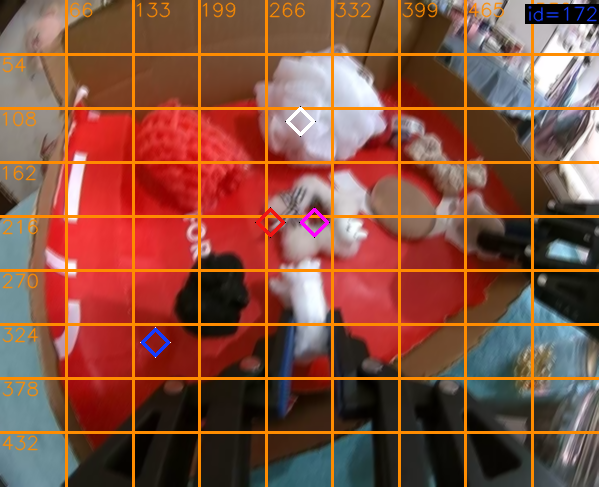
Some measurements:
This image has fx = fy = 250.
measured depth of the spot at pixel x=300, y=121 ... 141 mm
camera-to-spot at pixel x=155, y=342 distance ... 114 mm
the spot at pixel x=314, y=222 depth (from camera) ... 155 mm
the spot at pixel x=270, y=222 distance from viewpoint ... 163 mm
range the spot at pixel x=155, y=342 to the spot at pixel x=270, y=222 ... 102 mm
